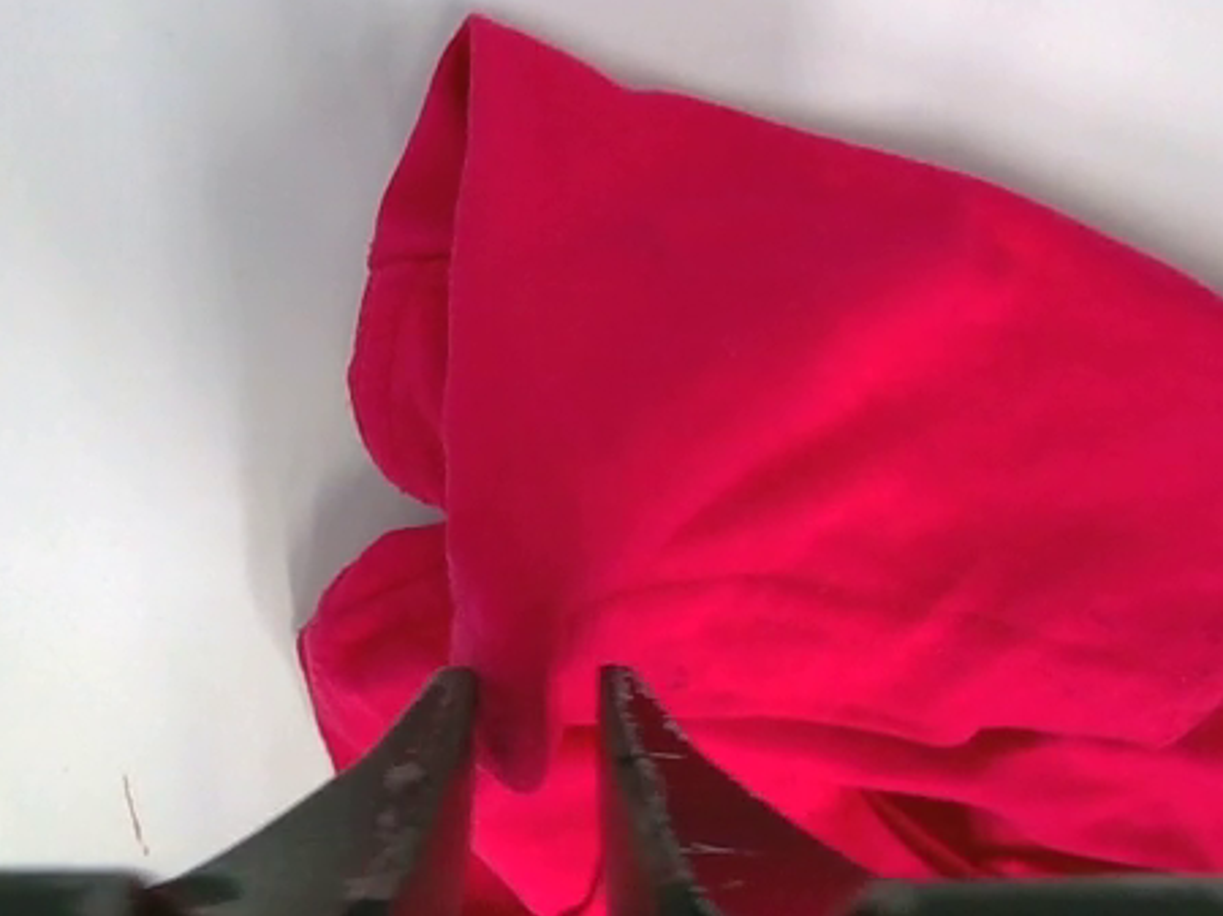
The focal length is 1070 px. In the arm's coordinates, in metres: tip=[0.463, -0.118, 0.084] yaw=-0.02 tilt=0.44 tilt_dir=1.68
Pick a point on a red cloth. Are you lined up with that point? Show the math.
Red cloth: pixel (998, 544)
Where the gripper would land: (534, 665)
Offset right in the image ≈ 0.078 m
Offset up in the image ≈ 0.003 m
Image right, in the arm's axes = (cos(yaw), sin(yaw)) = (cos(-0.02), sin(-0.02)) = (1.000, -0.020)
Image up, in the arm's axes = (-sin(yaw), cos(yaw)) = (0.020, 1.000)
Move = offset right * image right + offset up * image up = 0.078 * (1.000, -0.020) + 0.003 * (0.020, 1.000) = (0.078, 0.001) m
New position = tip + move = (0.463, -0.118) + (0.078, 0.001) = (0.541, -0.117) m
Distance to move = sqrt(0.078^2 + 0.001^2) = 0.078 m
Lined up (within 0.02 m)? 0.078 >= 0.02, so no
